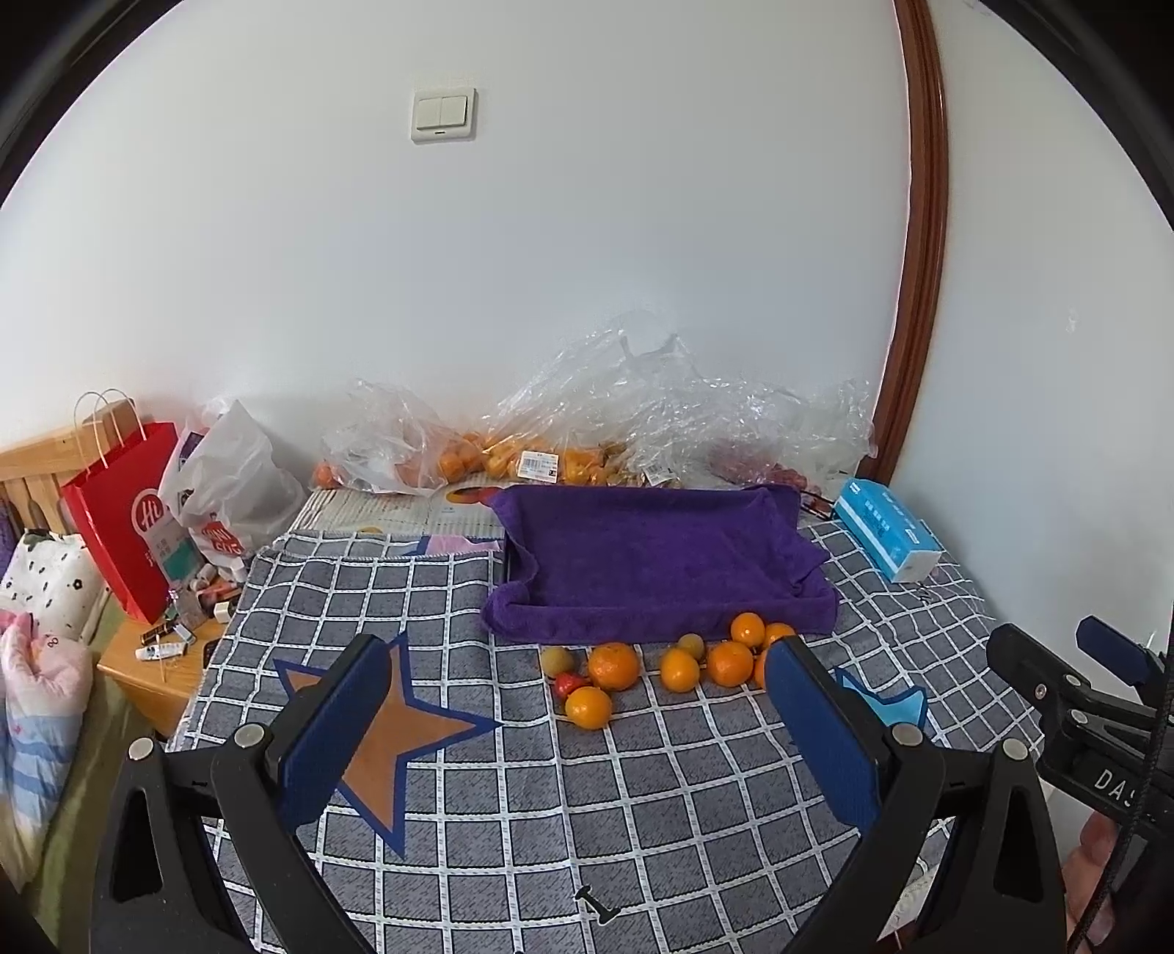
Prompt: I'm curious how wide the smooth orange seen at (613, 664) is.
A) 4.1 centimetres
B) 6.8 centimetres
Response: A

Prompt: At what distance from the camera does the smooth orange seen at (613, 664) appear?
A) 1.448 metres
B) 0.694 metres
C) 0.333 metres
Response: C

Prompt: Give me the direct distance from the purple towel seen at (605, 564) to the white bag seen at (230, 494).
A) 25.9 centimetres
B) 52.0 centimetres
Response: B

